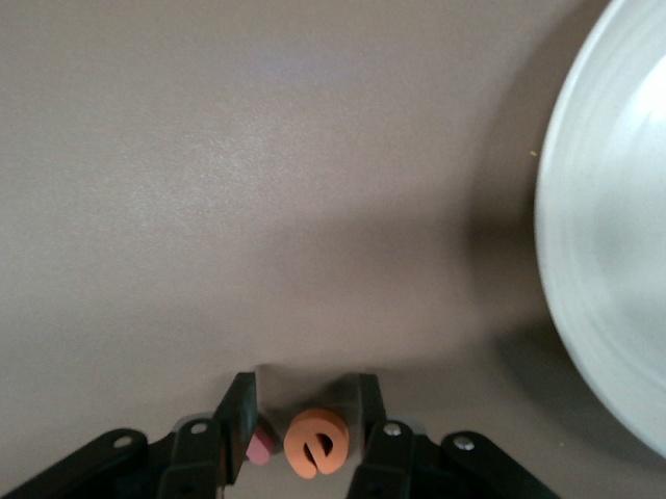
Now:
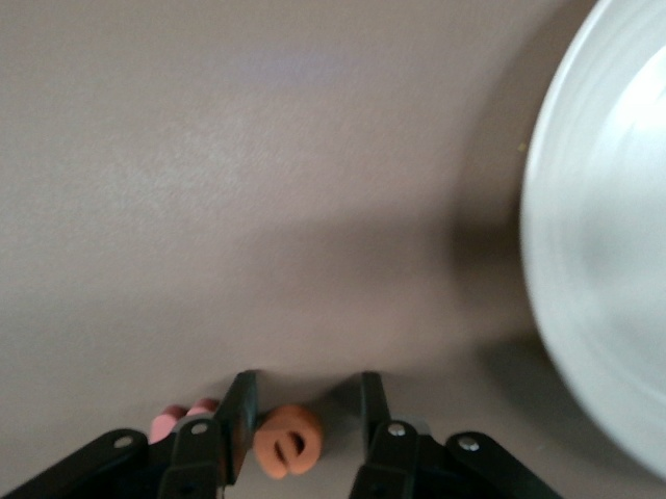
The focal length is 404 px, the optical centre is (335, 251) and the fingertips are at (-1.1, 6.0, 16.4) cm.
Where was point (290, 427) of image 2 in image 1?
[317, 428]
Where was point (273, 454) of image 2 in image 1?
[303, 455]
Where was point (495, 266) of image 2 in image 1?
[511, 260]
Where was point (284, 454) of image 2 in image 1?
[313, 455]
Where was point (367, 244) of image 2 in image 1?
[382, 240]
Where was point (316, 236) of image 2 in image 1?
[329, 232]
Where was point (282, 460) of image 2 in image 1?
[312, 460]
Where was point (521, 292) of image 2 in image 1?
[537, 286]
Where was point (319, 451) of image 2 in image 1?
[347, 451]
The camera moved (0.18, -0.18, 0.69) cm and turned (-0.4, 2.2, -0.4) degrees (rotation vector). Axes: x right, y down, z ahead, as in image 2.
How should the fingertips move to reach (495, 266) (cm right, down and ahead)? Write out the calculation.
In image 1: (511, 260)
Lens distortion: small
Corrected for the turn = (511, 260) rotated by (0.4, -2.2, 0.4) degrees = (493, 258)
Shift in y = 258 - 266 = -8 px, too small to triangulate
Depth ≈ 14.6 cm
Right of the camera = (x - centre x) * depth / focal length = (495 - 335) * 14.6 / 404 = 5.8 cm
Down from the camera = (y - centre y) * depth / focal length = (266 - 251) * 14.6 / 404 = 0.5 cm
From the fingertips = (right, down, depth) - fingertips = (5.8, 0.5, 14.6) - (-1.1, 6.0, 16.4) = (6.9, -5.5, -1.8) cm
Between the fingers? no
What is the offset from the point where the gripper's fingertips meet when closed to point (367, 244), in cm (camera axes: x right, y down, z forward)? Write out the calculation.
In image 1: (382, 240)
Lens distortion: small
Corrected for the turn = (382, 240) rotated by (0.4, -2.2, 0.4) degrees = (366, 237)
Shift in y = 237 - 244 = -7 px, too small to triangulate
Depth ≈ 14.9 cm
Right of the camera = (x - centre x) * depth / focal length = (367 - 335) * 14.9 / 404 = 1.2 cm
Down from the camera = (y - centre y) * depth / focal length = (244 - 251) * 14.9 / 404 = -0.3 cm
From the fingertips = (right, down, depth) - fingertips = (1.2, -0.3, 14.9) - (-1.1, 6.0, 16.4) = (2.3, -6.3, -1.5) cm
Between the fingers? no
